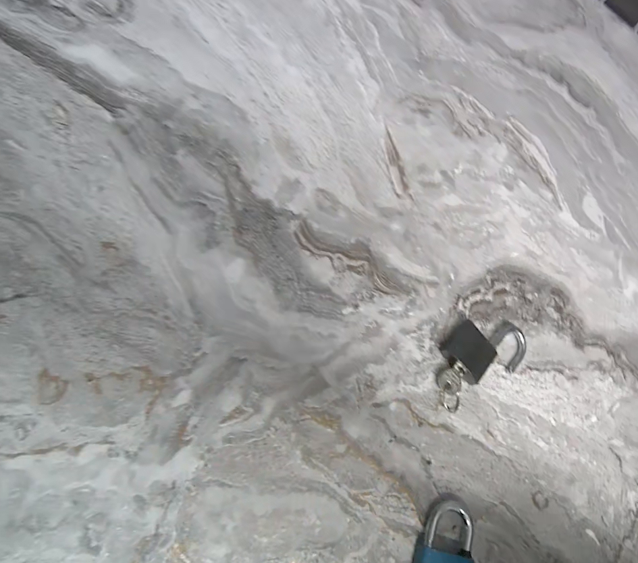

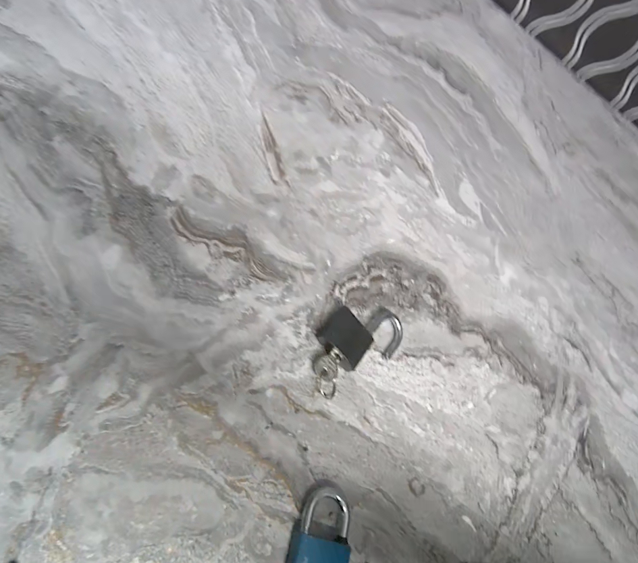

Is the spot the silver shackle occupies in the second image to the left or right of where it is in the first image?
left

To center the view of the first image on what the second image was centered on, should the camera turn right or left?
right

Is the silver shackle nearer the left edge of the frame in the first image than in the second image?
no

